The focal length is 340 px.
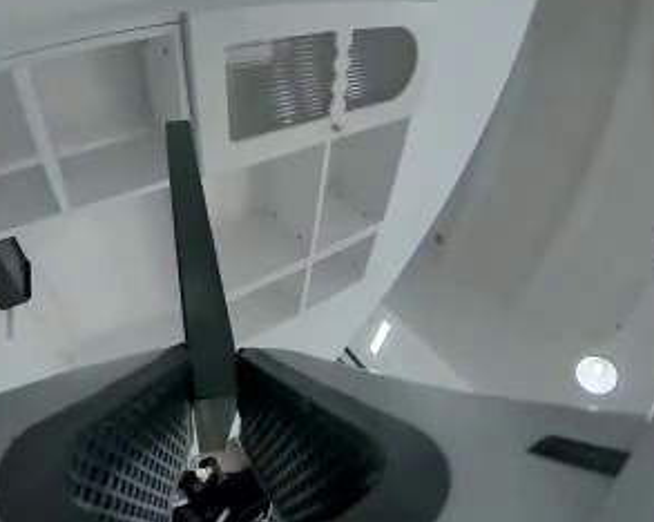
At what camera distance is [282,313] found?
1189mm

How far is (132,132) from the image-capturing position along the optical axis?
62.5 cm

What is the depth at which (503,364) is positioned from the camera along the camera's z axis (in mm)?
5358

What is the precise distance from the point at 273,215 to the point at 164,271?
39.3cm

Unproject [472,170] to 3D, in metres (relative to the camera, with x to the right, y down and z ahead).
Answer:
(2.056, -1.172, 4.667)

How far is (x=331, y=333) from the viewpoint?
86.99 inches

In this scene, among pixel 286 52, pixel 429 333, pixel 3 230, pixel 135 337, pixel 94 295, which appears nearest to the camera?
pixel 3 230

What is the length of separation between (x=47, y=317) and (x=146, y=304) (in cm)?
31.2

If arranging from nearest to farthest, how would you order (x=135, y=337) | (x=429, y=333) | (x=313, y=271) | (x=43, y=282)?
(x=43, y=282), (x=135, y=337), (x=313, y=271), (x=429, y=333)

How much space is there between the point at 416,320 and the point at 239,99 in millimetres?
6145

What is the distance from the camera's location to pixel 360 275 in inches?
54.73

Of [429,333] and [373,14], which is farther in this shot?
[429,333]

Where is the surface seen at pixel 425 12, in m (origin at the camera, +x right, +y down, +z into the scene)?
(0.272, -0.570, 0.691)

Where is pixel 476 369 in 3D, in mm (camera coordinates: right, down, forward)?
(2464, 1789, 5698)

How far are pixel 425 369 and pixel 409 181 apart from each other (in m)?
5.11

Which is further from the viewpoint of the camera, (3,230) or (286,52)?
(286,52)

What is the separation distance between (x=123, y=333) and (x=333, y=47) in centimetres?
105.4

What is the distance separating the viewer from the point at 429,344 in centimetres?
618.5

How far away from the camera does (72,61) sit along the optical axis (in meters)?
0.44

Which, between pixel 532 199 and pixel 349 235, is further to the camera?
pixel 532 199

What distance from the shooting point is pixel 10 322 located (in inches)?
21.84

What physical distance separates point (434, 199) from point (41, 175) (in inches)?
78.49

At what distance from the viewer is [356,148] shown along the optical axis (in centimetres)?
110.5
